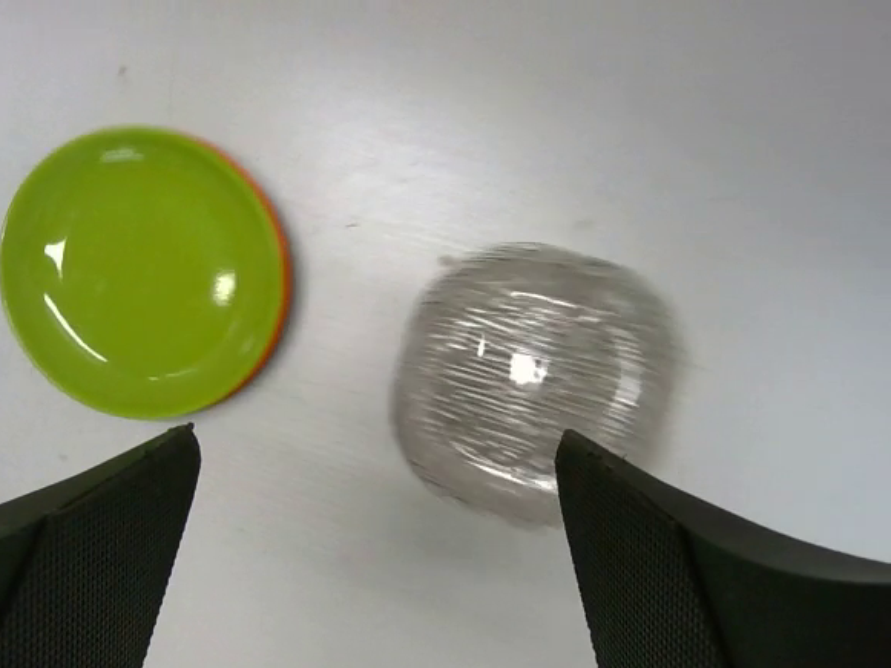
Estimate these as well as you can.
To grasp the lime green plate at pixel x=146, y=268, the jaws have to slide left.
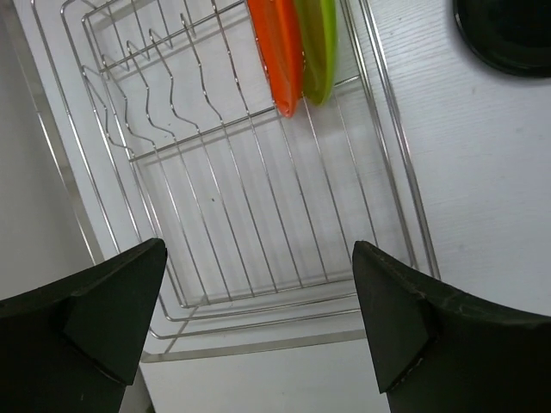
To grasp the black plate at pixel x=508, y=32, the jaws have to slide right.
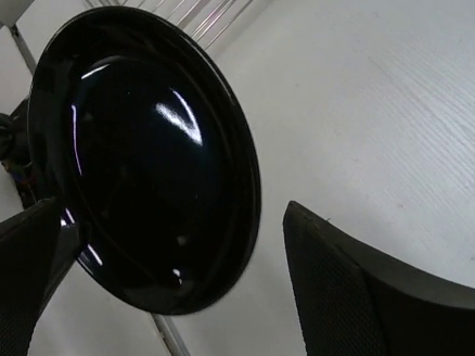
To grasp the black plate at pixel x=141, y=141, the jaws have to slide left.
